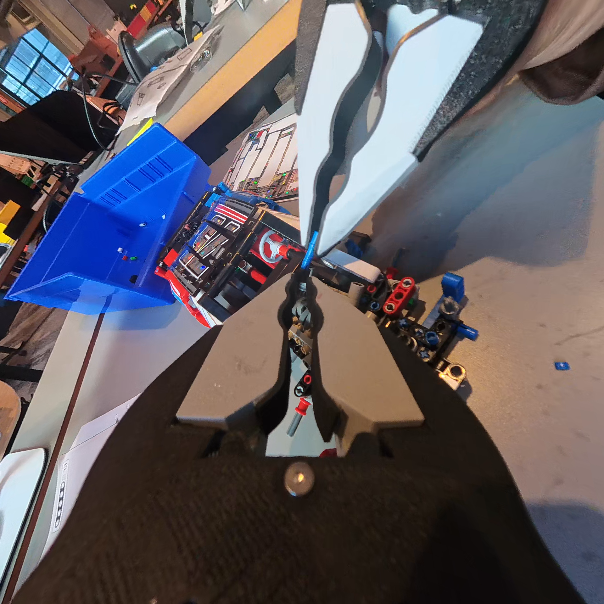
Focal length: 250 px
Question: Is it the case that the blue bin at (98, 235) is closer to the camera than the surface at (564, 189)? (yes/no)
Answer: no

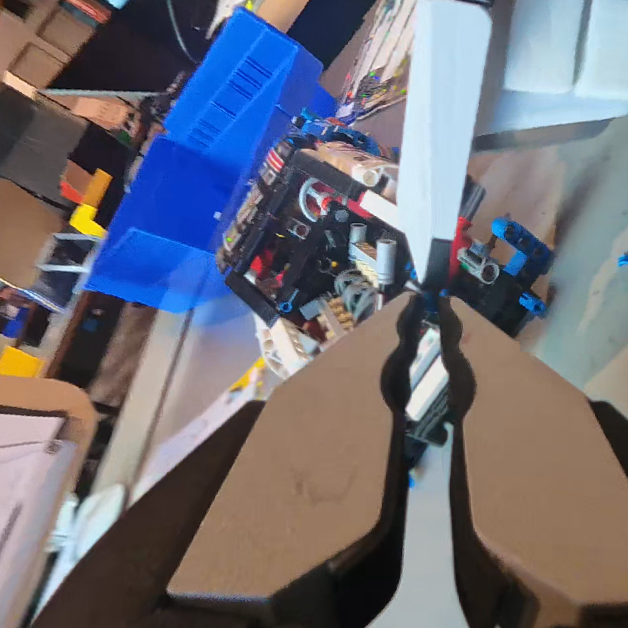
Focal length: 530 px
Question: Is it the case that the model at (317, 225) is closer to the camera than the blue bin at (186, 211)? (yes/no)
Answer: yes

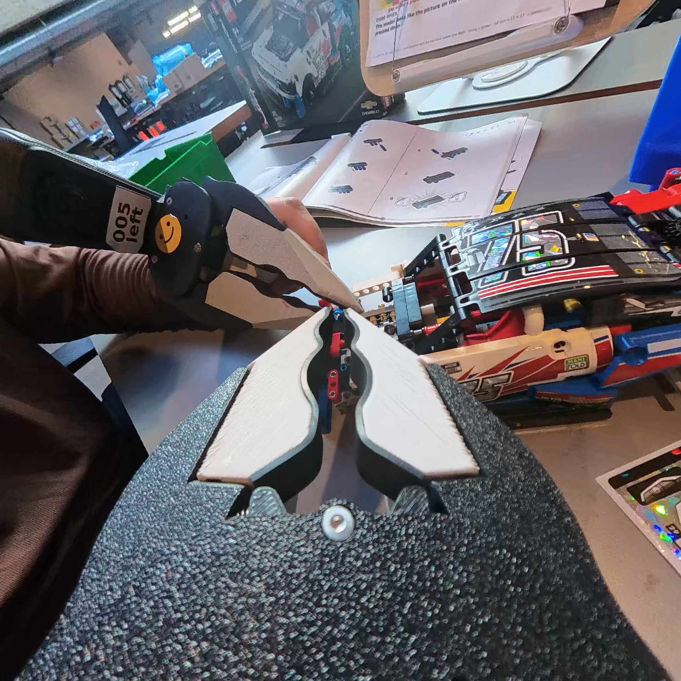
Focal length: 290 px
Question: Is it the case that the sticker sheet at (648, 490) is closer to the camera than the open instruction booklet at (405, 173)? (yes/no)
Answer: yes

